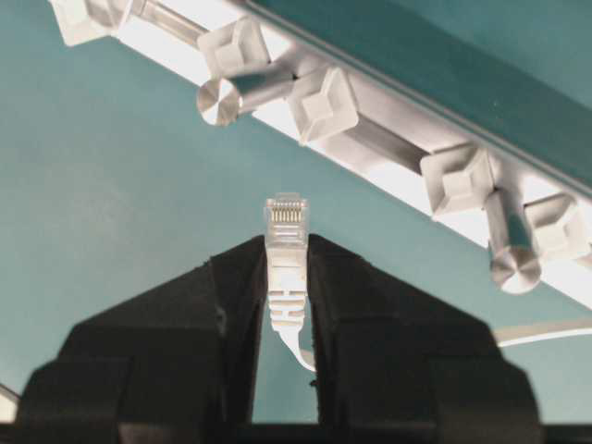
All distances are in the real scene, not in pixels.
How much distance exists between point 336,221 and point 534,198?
0.077 metres

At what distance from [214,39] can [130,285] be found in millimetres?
125

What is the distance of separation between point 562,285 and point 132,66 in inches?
7.03

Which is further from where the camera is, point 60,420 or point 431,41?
point 431,41

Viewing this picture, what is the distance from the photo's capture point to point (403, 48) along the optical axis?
21.0 cm

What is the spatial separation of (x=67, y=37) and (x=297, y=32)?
78 mm

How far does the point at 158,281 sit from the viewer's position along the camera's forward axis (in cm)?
26.7

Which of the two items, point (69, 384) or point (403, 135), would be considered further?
point (403, 135)

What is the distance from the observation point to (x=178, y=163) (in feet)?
0.812

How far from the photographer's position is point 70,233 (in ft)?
0.894

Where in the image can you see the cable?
(286, 241)

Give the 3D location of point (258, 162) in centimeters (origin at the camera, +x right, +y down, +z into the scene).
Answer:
(-1.3, -2.7, 23.8)

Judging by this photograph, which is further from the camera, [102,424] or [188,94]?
[188,94]

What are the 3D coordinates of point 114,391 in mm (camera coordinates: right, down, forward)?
(-21, 19, 71)

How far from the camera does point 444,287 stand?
23.2 cm

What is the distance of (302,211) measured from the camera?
0.155m

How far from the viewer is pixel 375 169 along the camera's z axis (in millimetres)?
197

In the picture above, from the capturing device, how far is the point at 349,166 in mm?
198
